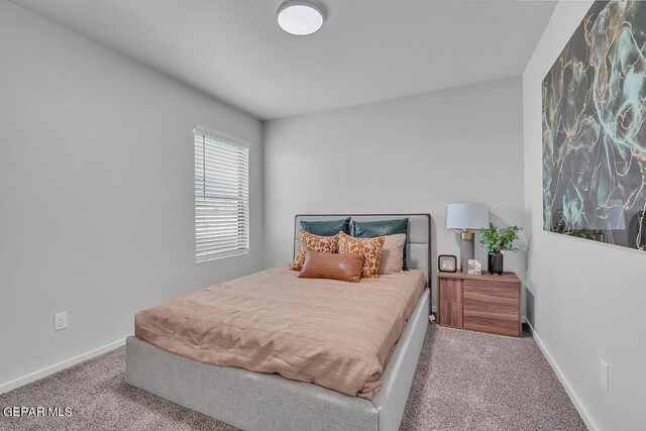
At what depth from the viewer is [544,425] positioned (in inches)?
62.3

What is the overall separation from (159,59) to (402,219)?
9.51 feet

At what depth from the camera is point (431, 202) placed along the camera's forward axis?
3406 millimetres

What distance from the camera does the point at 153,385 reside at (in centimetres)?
182

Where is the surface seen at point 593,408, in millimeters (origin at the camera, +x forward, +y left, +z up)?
(1538, -1423, -1016)

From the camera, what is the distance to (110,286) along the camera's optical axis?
252 cm

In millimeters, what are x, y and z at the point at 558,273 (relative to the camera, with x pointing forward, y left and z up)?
(2059, -1663, -406)

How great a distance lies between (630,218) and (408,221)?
7.18 ft

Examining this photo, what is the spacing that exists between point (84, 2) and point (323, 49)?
5.63 ft

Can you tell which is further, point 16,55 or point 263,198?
point 263,198

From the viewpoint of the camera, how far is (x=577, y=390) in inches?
67.7

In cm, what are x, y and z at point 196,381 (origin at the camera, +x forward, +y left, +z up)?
(166, 72, -94)

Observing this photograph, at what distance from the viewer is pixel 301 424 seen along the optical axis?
1.37 metres

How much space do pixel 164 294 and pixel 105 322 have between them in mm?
555

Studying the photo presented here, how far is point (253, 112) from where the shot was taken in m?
4.07

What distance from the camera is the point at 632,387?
121cm

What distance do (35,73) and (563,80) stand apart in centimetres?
361

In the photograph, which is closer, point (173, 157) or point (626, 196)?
point (626, 196)

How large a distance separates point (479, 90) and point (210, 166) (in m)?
3.20

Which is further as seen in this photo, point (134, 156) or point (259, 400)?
point (134, 156)

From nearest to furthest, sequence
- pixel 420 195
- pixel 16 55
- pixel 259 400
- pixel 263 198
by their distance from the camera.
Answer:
pixel 259 400
pixel 16 55
pixel 420 195
pixel 263 198

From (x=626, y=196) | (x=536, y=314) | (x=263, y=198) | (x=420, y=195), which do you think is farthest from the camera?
(x=263, y=198)

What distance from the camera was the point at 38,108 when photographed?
6.85ft
